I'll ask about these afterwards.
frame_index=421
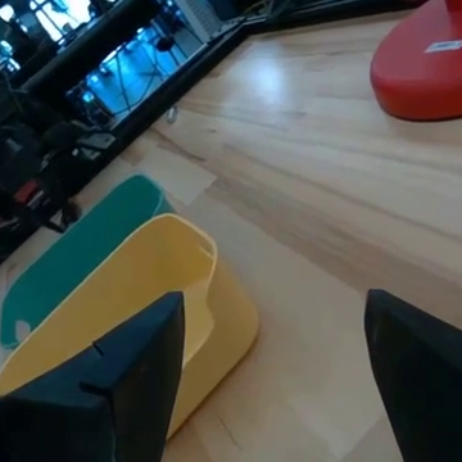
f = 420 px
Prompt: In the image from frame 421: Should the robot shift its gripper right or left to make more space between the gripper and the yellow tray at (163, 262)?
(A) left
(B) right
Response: B

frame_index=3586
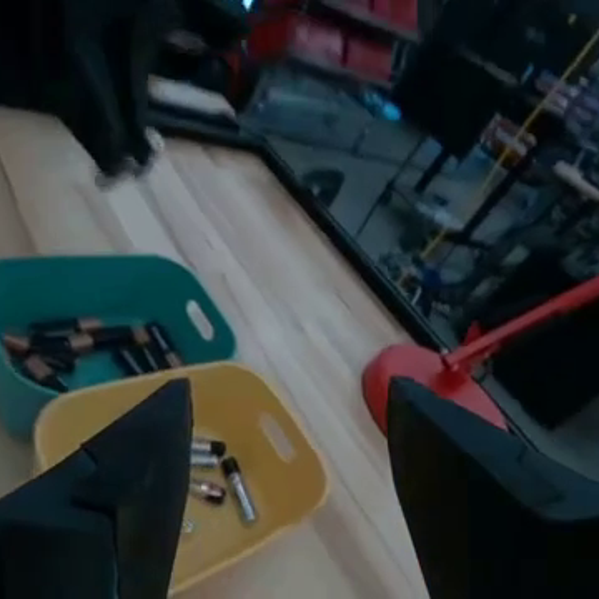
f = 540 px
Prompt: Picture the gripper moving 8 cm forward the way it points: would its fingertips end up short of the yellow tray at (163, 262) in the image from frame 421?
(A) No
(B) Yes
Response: B

